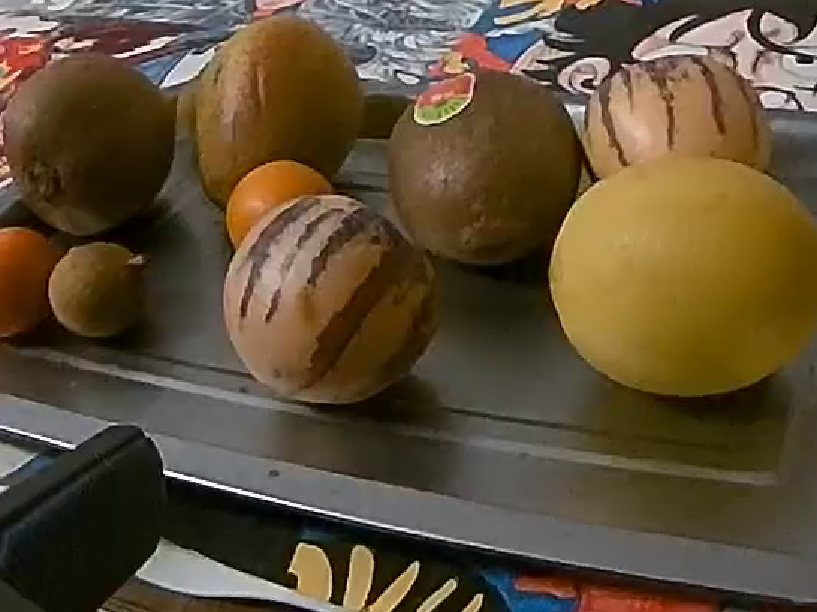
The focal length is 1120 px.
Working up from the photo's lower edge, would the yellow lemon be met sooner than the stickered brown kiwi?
Yes.
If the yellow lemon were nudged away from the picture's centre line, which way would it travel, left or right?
Right.
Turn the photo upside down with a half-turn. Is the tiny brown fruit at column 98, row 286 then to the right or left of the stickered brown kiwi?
Right.
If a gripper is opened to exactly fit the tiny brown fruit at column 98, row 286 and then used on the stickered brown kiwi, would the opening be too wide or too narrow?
Too narrow.
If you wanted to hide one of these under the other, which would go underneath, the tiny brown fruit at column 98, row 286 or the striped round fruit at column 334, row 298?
The tiny brown fruit.
